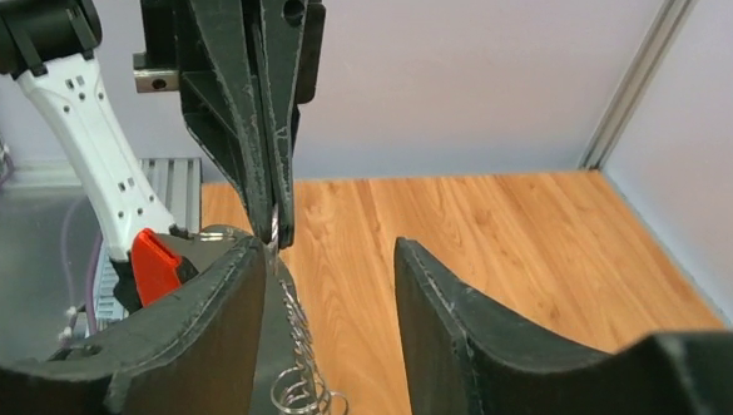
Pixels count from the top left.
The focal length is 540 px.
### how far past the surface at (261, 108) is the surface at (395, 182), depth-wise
71.3 centimeters

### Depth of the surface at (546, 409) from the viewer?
5.1 centimeters

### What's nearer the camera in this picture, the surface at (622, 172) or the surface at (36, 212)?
The surface at (36, 212)

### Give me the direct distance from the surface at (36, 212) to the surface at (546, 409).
82.9 centimeters

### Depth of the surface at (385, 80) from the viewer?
83.1 centimeters

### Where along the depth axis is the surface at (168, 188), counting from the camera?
79.9 centimeters

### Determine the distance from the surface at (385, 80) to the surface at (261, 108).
67.1 centimeters

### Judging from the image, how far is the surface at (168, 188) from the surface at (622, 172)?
78.0 centimeters

